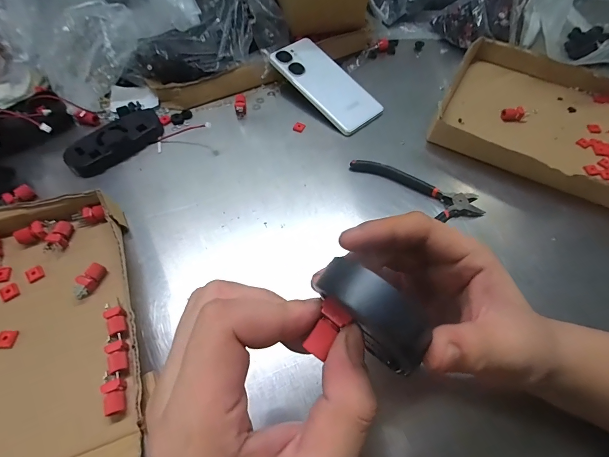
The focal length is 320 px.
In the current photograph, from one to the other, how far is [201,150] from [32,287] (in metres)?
0.221

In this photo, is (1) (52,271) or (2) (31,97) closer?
(1) (52,271)

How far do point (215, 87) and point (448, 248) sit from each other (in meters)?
0.395

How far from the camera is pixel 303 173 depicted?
38.0 cm

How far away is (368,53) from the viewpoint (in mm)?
512

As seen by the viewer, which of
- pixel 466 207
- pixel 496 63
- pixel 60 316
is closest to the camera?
pixel 60 316

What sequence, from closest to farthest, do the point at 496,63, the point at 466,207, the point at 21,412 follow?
the point at 21,412
the point at 466,207
the point at 496,63

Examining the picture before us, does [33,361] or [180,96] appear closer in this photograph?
[33,361]

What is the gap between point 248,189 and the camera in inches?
14.43

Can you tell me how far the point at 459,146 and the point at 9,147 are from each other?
20.49 inches

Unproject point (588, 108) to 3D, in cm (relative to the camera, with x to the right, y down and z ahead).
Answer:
(39.5, -16.7, 44.7)

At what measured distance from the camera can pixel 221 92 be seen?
445 millimetres

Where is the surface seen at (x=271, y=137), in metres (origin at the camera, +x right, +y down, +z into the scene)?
(-0.043, -0.118, 0.414)

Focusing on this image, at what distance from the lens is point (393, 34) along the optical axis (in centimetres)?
52.5

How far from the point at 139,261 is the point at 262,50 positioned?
1.083 ft

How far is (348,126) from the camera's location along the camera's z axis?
41.6cm

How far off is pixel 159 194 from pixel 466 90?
0.441m

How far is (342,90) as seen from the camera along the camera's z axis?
17.30 inches

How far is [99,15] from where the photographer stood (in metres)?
0.400

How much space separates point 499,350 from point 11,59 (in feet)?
2.105

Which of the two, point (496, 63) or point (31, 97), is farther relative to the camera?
point (496, 63)

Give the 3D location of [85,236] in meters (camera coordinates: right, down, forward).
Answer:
(-0.224, 0.008, 0.327)

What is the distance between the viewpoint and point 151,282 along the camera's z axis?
0.297 m
